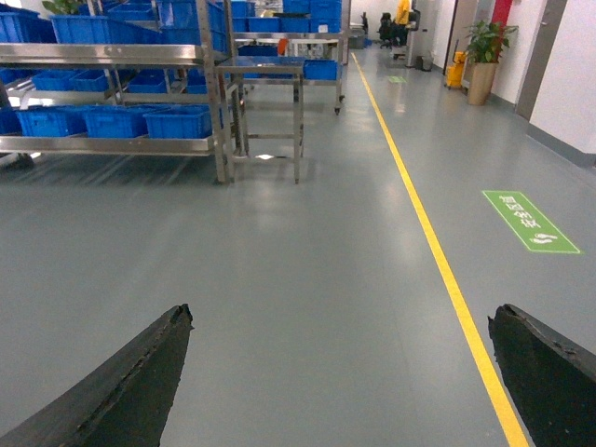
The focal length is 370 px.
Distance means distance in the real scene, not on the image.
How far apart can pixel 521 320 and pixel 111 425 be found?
9.3 cm

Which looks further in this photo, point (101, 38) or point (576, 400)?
point (101, 38)

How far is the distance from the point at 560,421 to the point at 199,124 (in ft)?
8.225

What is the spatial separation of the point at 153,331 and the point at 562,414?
90 millimetres

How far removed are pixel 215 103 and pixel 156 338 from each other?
247.3cm

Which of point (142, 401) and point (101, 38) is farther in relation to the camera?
point (101, 38)

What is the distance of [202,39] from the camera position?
85.18 inches

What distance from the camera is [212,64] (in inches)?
88.66

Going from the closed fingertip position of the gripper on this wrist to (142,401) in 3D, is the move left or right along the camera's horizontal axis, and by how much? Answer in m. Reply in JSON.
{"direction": "left", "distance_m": 0.041}

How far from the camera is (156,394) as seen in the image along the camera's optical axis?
8.0 centimetres

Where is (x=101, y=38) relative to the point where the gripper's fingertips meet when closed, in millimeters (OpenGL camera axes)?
(-1165, 1136, -2030)

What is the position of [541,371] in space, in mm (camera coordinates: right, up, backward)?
(53, -31, -82)

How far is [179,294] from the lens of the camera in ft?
5.318

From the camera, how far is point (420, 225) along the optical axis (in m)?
2.145

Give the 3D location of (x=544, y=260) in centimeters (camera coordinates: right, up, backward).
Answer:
(120.0, -13.9, -185.4)

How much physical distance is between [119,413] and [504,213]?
8.407ft

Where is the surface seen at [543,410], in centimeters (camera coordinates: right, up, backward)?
(5.3, -3.9, -8.2)

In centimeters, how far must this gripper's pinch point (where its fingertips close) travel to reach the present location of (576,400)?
5.4

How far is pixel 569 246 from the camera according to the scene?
196.9cm

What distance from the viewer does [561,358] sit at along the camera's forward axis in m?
0.079

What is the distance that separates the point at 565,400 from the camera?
0.251 ft

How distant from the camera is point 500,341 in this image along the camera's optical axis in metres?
0.097

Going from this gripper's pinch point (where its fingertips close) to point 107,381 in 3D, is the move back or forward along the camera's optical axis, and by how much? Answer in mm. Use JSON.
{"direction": "back", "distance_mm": 31}

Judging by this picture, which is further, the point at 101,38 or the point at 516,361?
the point at 101,38

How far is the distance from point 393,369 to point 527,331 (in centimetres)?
130.6
